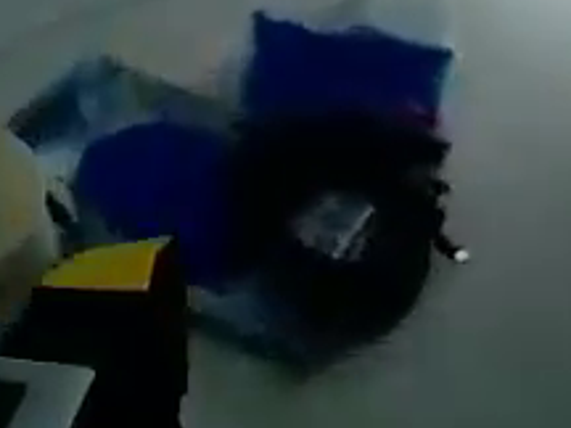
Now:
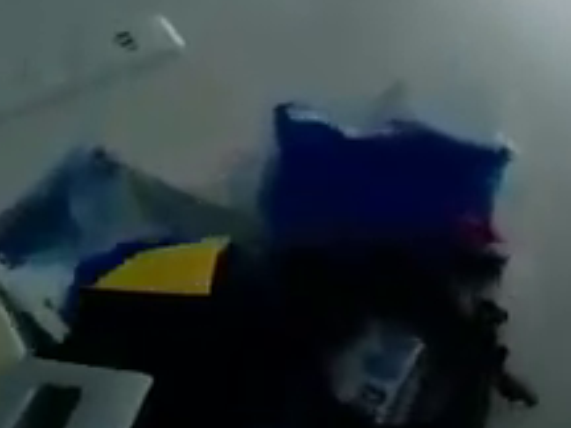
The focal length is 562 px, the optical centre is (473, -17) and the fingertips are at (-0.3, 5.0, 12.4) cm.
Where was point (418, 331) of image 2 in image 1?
[369, 199]
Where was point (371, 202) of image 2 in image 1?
[332, 88]
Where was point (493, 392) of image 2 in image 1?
[432, 251]
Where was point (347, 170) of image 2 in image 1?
[313, 62]
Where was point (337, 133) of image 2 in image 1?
[303, 30]
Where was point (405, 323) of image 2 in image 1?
[357, 194]
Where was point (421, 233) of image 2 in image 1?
[373, 115]
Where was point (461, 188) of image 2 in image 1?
[409, 82]
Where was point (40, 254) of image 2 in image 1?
[52, 142]
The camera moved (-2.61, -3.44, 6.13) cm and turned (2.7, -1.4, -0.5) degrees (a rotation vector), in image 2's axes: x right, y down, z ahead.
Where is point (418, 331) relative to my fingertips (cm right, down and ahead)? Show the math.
Match in image 1: (369, 199)
Lens distortion: too large to triangulate
Depth by eye ≈ 23.8 cm
Right of the camera ≈ -2.7 cm
Down from the camera ≈ 17.2 cm
Offset = (right, down, depth) − fingertips = (-2.7, 17.2, 23.8) − (-0.3, 5.0, 12.4) = (-2.4, 12.2, 11.4) cm
Between the fingers? no
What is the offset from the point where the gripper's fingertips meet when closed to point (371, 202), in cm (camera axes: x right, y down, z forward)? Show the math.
Match in image 1: (332, 88)
Lens distortion: too large to triangulate
Depth by eye ≈ 27.9 cm
Right of the camera ≈ -5.4 cm
Down from the camera ≈ 11.6 cm
Offset = (right, down, depth) − fingertips = (-5.4, 11.6, 27.9) − (-0.3, 5.0, 12.4) = (-5.1, 6.6, 15.5) cm
Between the fingers? no
